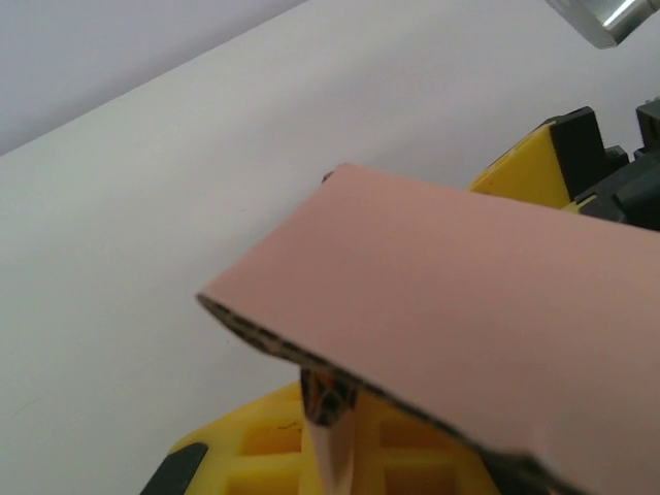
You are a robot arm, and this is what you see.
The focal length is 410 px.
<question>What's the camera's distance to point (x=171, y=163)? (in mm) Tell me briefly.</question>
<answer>Around 365 mm.</answer>
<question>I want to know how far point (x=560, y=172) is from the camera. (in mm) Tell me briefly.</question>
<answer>128 mm, roughly.</answer>
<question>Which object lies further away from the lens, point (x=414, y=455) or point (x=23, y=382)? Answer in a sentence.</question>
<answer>The farther one is point (x=23, y=382).</answer>
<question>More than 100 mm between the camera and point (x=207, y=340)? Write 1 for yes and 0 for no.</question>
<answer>1</answer>
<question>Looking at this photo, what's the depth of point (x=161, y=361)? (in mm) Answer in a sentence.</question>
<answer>I'd say 280 mm.</answer>
